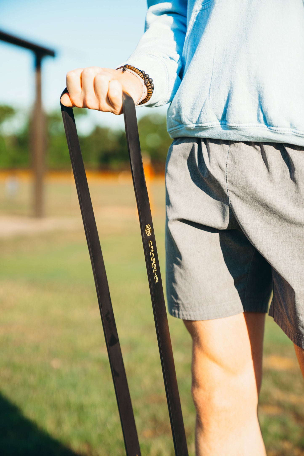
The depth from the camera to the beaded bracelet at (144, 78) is 88 cm.
